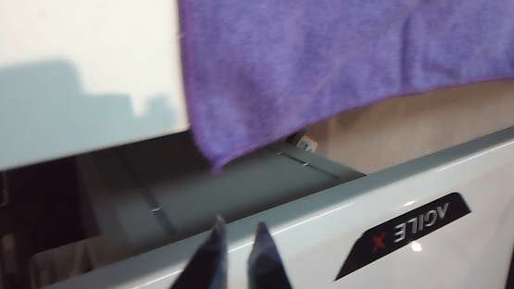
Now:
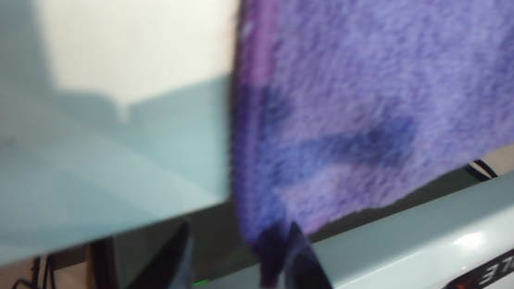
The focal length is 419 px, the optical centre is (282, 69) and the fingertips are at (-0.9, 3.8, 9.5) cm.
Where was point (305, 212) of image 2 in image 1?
[232, 142]
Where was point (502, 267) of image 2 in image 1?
[410, 227]
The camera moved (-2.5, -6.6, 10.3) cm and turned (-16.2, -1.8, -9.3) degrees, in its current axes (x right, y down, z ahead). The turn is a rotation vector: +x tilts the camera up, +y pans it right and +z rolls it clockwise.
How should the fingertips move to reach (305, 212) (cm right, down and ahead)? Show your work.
Same point in image 1: (232, 142)
Lens distortion: small
Corrected for the turn = (232, 142) rotated by (16.2, 1.8, 9.3) degrees = (244, 15)
Parallax in y = 15 - 212 = -197 px
Pixels from centre = 15 - 69 = -54 px
Depth = (focal length * move down - pixels from centre * move ahead) / parallax = (419 * (-6.6) - (-54) * 10.3) / (-197) = (-2765.4 - (-556.2)) / (-197) = -2209.2 / (-197) = 11.2 cm
Right of the camera = (x - centre x) * depth / focal length = (305 - 282) * 11.2 / 419 = 0.6 cm
Down from the camera = (y - centre y) * depth / focal length = (212 - 69) * 11.2 / 419 = 3.8 cm
From the fingertips = (right, down, depth) - fingertips = (0.6, 3.8, 11.2) - (-0.9, 3.8, 9.5) = (1.5, 0.0, 1.7) cm
Between the fingers? no
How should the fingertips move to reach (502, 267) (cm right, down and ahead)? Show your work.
Same point in image 1: (410, 227)
Lens distortion: small
Corrected for the turn = (410, 227) rotated by (16.2, 1.8, 9.3) degrees = (399, 121)
Parallax in y = 121 - 267 = -146 px
Pixels from centre = 121 - 69 = 52 px
Depth = (focal length * move down - pixels from centre * move ahead) / parallax = (419 * (-6.6) - 52 * 10.3) / (-146) = (-2765.4 - 535.6) / (-146) = -3301 / (-146) = 22.6 cm
Right of the camera = (x - centre x) * depth / focal length = (502 - 282) * 22.6 / 419 = 11.9 cm
Down from the camera = (y - centre y) * depth / focal length = (267 - 69) * 22.6 / 419 = 10.7 cm
From the fingertips = (right, down, depth) - fingertips = (11.9, 10.7, 22.6) - (-0.9, 3.8, 9.5) = (12.8, 6.9, 13.1) cm
Between the fingers? no
